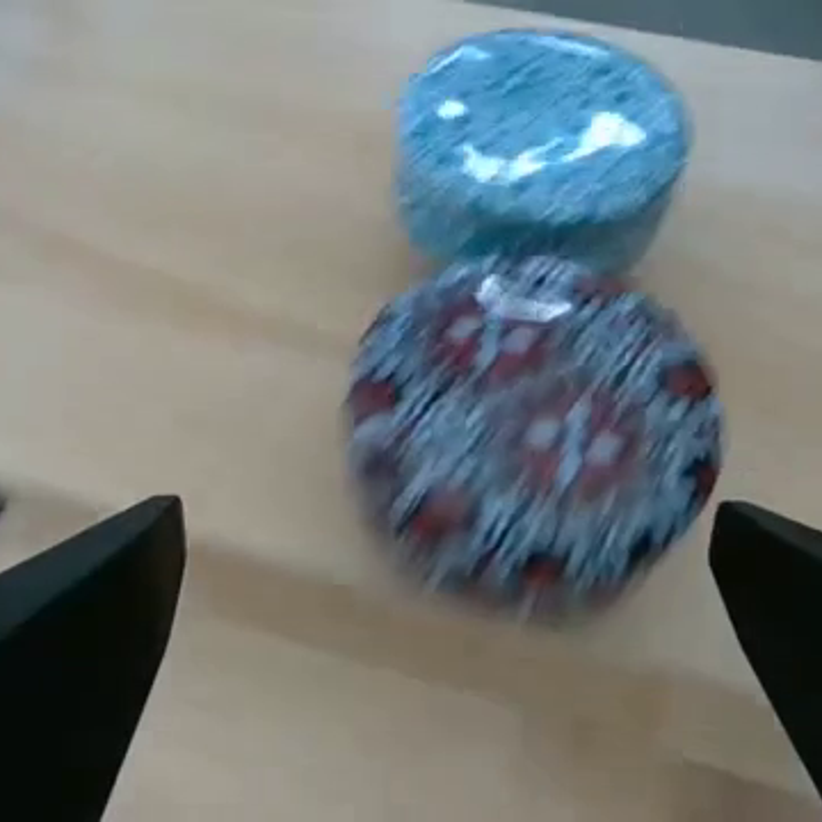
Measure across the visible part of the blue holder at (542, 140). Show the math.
Physical span ~ 5.6 cm
Edges: (400, 139), (685, 154)
Span in pixels = sqrt((685 - 400)**2 + (154 - 139)**2) = 285 px
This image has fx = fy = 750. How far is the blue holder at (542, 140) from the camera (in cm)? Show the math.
Depth = focal length * physical span / span in pixels = 750 * 5.6 / 285 = 14.7 cm
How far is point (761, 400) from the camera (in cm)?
16.7
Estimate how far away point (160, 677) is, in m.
0.277
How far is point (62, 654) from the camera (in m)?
0.074
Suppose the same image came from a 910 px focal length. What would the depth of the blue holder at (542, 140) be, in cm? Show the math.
Depth = focal length * physical span / span in pixels = 910 * 5.6 / 285 = 17.9 cm
